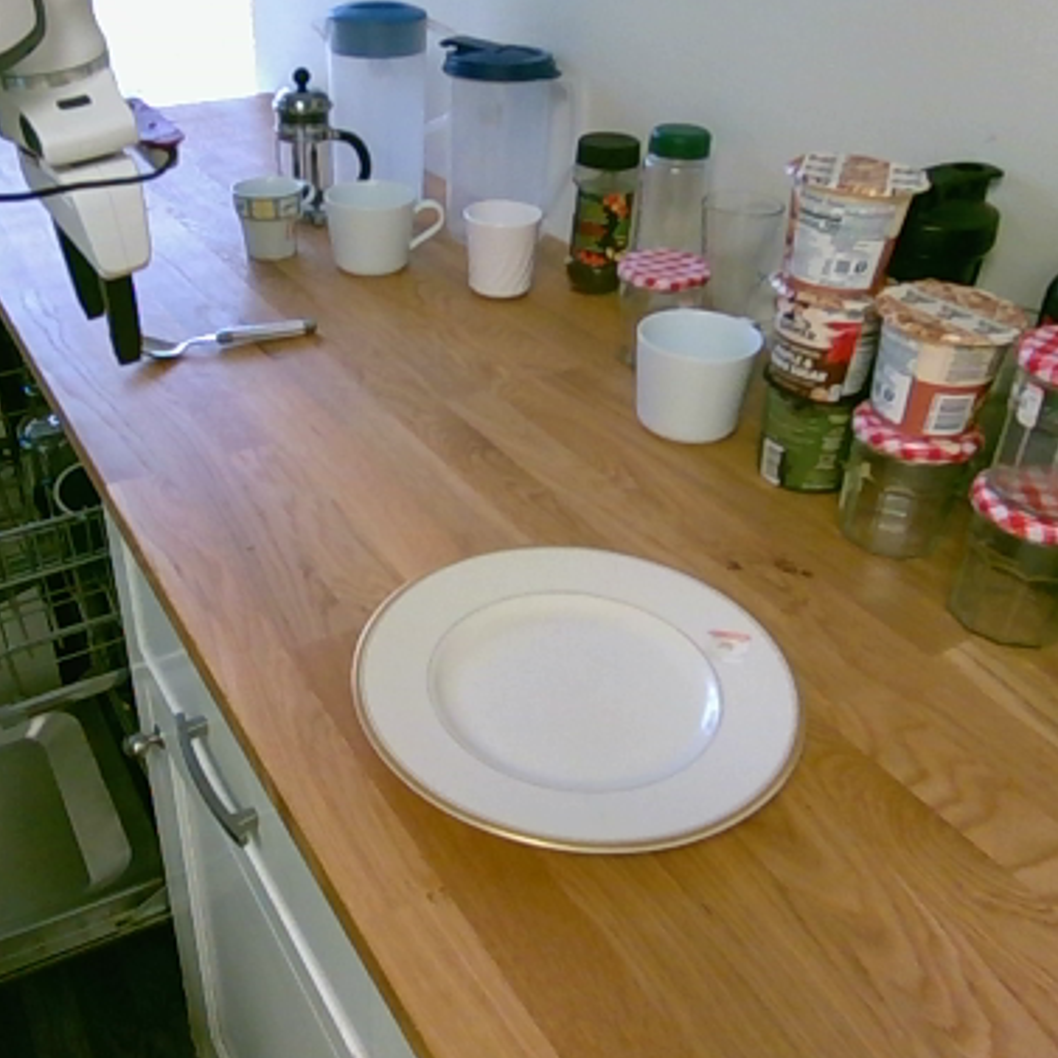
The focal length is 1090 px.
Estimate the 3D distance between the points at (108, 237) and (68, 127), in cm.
7.1
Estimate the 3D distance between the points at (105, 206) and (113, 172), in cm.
2.3
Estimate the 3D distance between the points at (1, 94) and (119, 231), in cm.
11.5
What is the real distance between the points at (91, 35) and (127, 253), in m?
0.142
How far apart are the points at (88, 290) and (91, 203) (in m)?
0.184
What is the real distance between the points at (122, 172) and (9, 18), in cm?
11.1
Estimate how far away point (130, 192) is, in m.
0.714
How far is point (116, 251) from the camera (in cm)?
72.5
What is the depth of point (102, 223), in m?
0.713
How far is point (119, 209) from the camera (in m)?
0.714
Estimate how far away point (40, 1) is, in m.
0.657
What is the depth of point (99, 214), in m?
0.710
